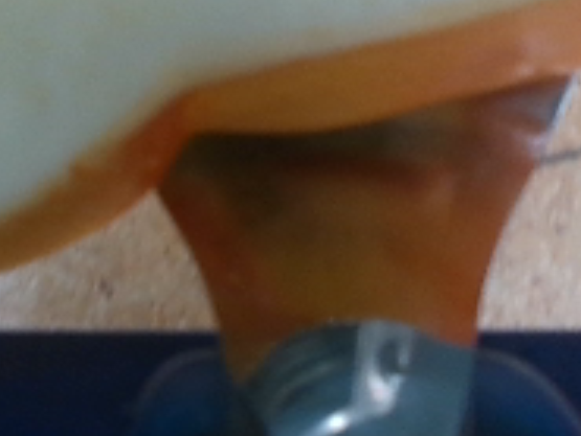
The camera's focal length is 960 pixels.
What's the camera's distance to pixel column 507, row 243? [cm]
16

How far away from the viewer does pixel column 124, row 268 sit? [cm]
16

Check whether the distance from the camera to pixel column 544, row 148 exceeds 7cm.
Yes.

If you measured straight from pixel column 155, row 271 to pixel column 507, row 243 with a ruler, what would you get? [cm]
6

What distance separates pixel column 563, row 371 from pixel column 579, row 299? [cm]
8

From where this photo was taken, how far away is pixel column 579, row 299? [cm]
16

